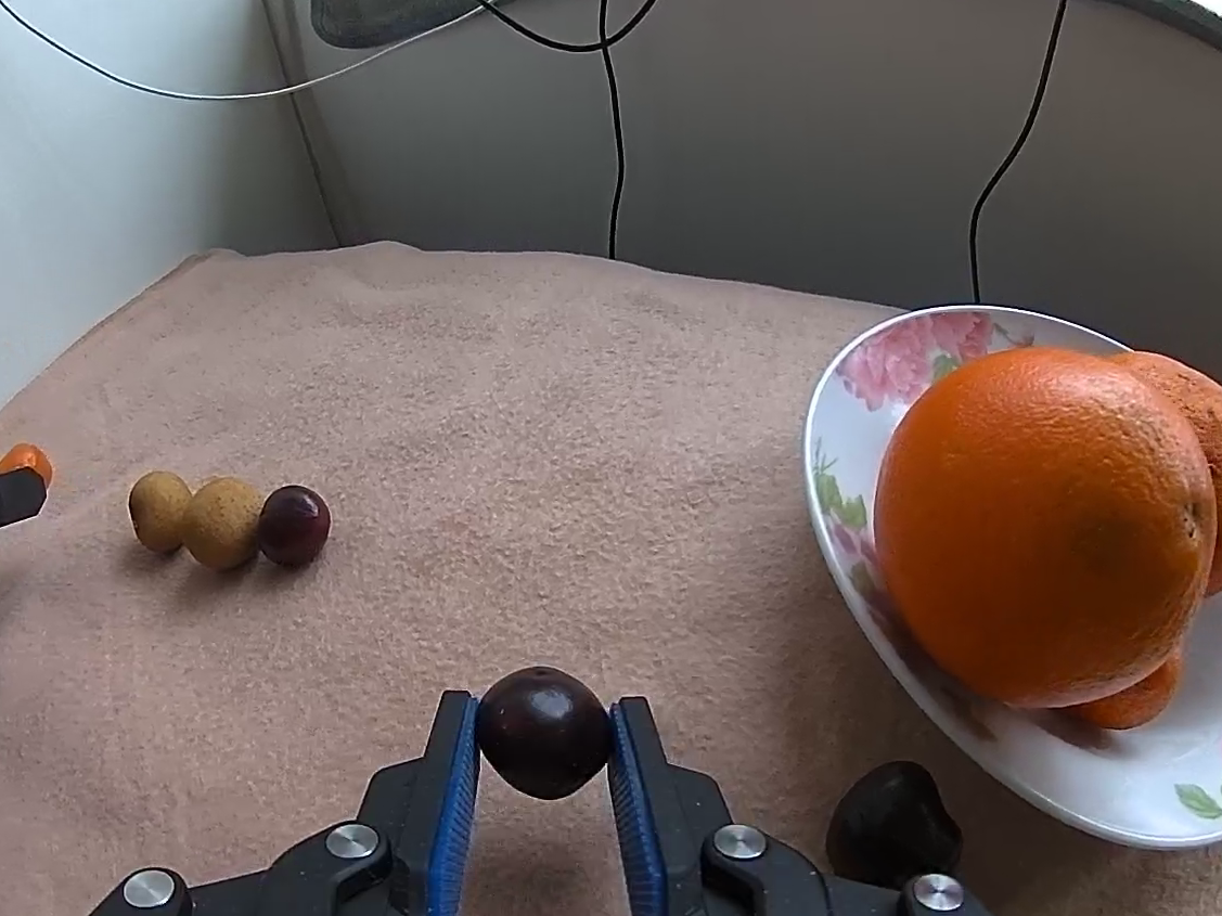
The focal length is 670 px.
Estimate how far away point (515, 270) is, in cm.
28.7
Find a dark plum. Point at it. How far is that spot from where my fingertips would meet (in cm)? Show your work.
Where the fingertips would meet: at (540, 730), depth: about 12.9 cm
Dark plum: at (543, 746), depth: about 10.9 cm
Ahead = object depth - fingertip depth = 10.9 - 12.9 = -2.0 cm
Right of the fingertips: about 0.0 cm
Down from the fingertips: about -0.3 cm
Distance = sqrt(ahead^2 + right^2 + down^2) = sqrt((-2.0)^2 + 0.0^2 + (-0.3)^2) = 2.0 cm
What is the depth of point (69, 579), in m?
0.21
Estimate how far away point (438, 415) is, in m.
0.23
